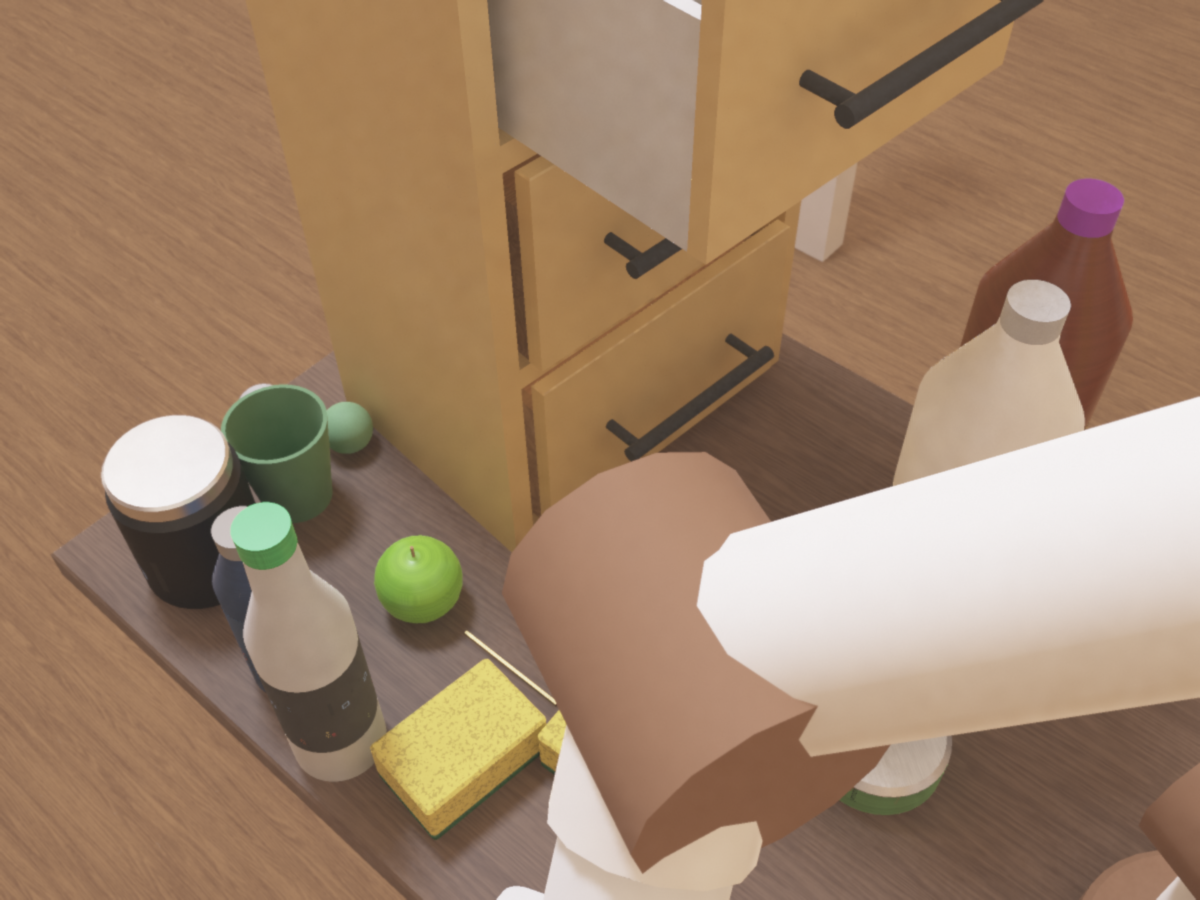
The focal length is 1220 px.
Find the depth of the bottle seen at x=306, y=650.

662 millimeters

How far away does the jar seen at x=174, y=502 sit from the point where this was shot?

771 millimeters

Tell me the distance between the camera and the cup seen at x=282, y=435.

908 millimeters

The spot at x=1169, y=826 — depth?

558 millimeters

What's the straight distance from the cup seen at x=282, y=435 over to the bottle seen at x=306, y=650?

284 millimeters

